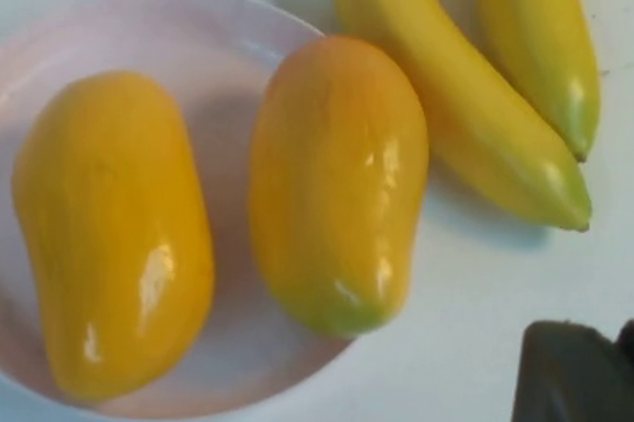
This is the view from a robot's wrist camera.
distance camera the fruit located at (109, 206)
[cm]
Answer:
31.4 cm
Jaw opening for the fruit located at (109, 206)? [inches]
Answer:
2.4 in
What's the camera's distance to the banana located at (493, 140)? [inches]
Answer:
13.9 in
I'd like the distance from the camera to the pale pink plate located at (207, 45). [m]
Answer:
0.410 m
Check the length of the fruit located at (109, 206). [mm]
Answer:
106 mm
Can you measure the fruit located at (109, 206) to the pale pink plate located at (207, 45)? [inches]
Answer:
4.7 in
